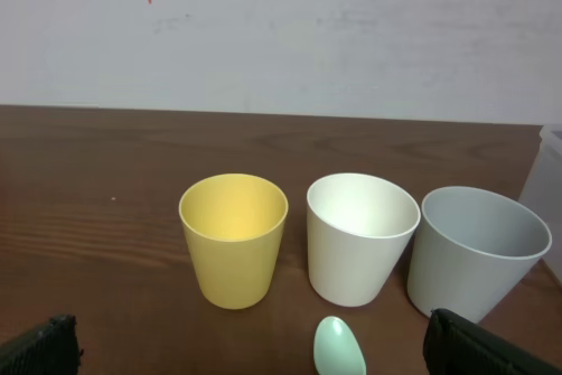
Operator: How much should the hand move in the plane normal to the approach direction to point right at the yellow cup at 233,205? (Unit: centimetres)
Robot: 0.8 to the left, 5.9 down
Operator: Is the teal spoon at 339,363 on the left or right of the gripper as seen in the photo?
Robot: right
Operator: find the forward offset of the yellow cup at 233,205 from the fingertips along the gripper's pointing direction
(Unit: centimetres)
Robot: 19.2
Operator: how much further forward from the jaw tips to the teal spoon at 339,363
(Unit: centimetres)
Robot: 9.6
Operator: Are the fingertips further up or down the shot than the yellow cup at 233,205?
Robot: down
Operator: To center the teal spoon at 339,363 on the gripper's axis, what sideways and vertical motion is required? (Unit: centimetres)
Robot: 6.3 to the right, 12.6 down
